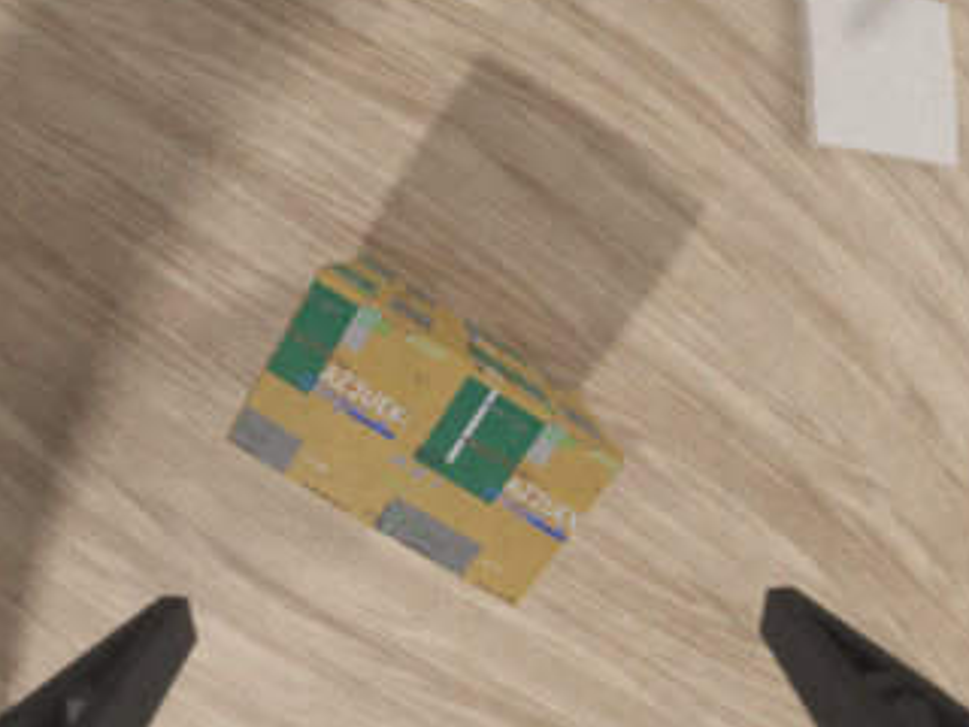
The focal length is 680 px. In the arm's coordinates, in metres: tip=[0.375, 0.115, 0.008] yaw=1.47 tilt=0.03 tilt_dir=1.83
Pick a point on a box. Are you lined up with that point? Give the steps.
Box: at (425, 428)
Going straight down, the gripper lands at: (466, 460)
Error right in the image ≈ -0.011 m
Error up in the image ≈ 0.009 m
Image right, in the arm's axes = (cos(yaw), sin(yaw)) = (cos(1.47), sin(1.47)) = (0.101, 0.995)
Image up, in the arm's axes = (-sin(yaw), cos(yaw)) = (-0.995, 0.101)
Move = error right × image right + error up × image up = -0.011 × (0.101, 0.995) + 0.009 × (-0.995, 0.101) = (-0.010, -0.010) m
Target = tip + move = (0.375, 0.115) + (-0.010, -0.010) = (0.365, 0.105) m
Distance to move = √((-0.010)² + (-0.010)²) = 0.014 m
Lined up (within 0.02 m)? 0.014 < 0.02, so yes
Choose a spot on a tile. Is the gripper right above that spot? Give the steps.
Tile: at (876, 71)
Going straight down, the gripper lands at: (466, 460)
Error right in the image ≈ 0.163 m
Error up in the image ≈ 0.131 m
Image right, in the arm's axes = (cos(yaw), sin(yaw)) = (cos(1.47), sin(1.47)) = (0.101, 0.995)
Image up, in the arm's axes = (-sin(yaw), cos(yaw)) = (-0.995, 0.101)
Move = error right × image right + error up × image up = 0.163 × (0.101, 0.995) + 0.131 × (-0.995, 0.101) = (-0.114, 0.175) m
Target = tip + move = (0.375, 0.115) + (-0.114, 0.175) = (0.261, 0.290) m
Distance to move = √((-0.114)² + 0.175²) = 0.209 m
Lined up (within 0.02 m)? 0.209 ≥ 0.02, so no
